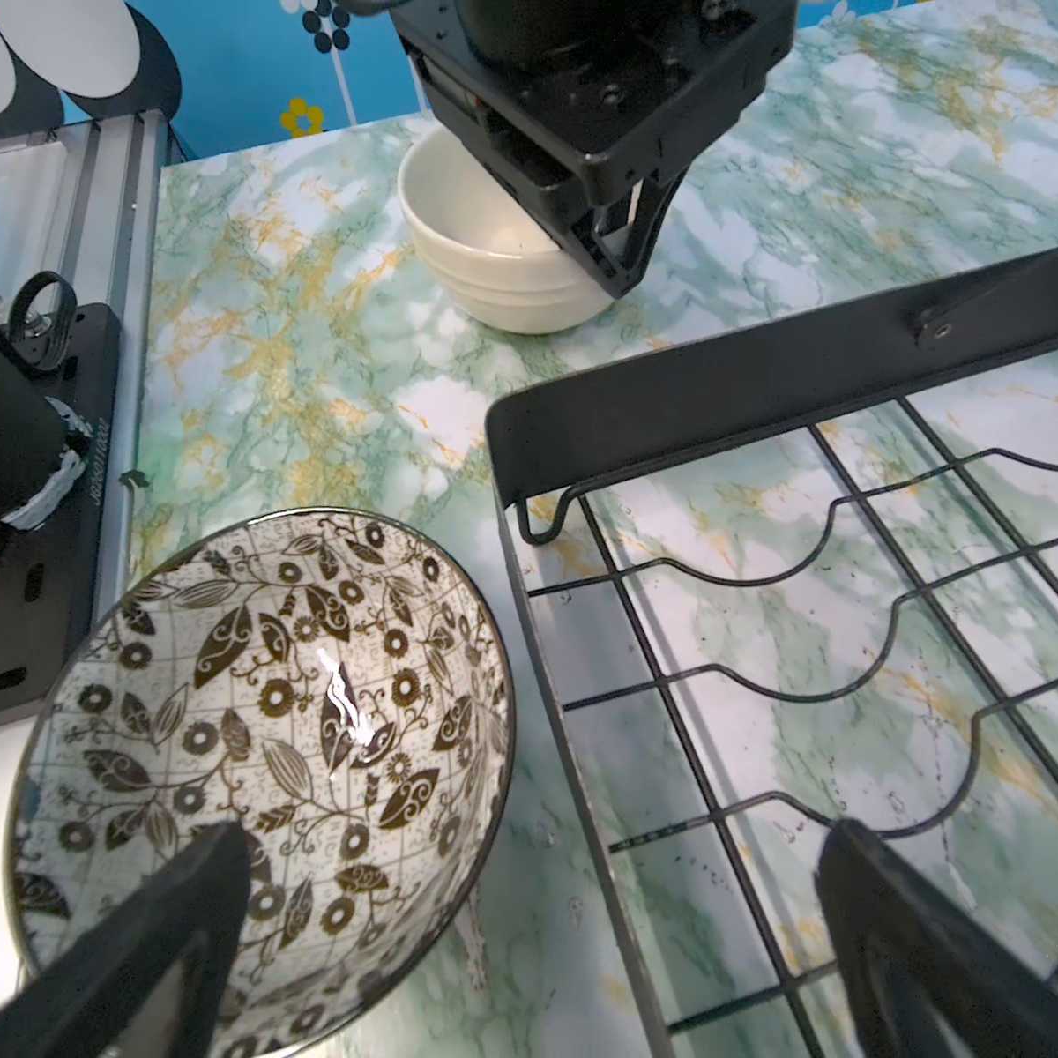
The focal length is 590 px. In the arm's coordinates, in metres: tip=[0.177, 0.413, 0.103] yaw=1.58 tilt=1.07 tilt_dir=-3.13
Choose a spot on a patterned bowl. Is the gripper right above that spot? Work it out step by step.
Patterned bowl: at (279, 733)
Going straight down, the gripper lands at: (524, 899)
Error right in the image ≈ -0.079 m
Error up in the image ≈ 0.042 m
Image right, in the arm's axes = (cos(yaw), sin(yaw)) = (cos(1.58), sin(1.58)) = (-0.009, 1.000)
Image up, in the arm's axes = (-sin(yaw), cos(yaw)) = (-1.000, -0.009)
Move = error right × image right + error up × image up = -0.079 × (-0.009, 1.000) + 0.042 × (-1.000, -0.009) = (-0.041, -0.079) m
Goal = tip + move = (0.177, 0.413) + (-0.041, -0.079) = (0.136, 0.334) m
Length of the move = √((-0.041)² + (-0.079)²) = 0.089 m
Lined up (within 0.02 m)? 0.089 ≥ 0.02, so no
